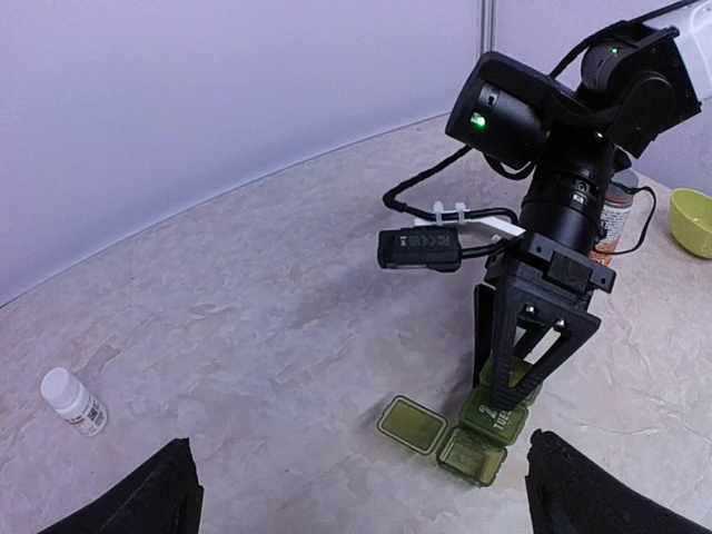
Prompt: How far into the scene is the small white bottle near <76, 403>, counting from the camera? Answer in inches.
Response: 9.0 inches.

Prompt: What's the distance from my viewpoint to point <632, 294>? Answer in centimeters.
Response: 33.3 centimeters.

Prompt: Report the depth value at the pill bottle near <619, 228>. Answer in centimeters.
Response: 31.9 centimeters.

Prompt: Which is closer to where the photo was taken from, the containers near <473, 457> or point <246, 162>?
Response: The containers near <473, 457>.

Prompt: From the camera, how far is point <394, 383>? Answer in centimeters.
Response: 28.7 centimeters.

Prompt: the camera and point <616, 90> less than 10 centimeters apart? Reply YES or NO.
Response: NO.

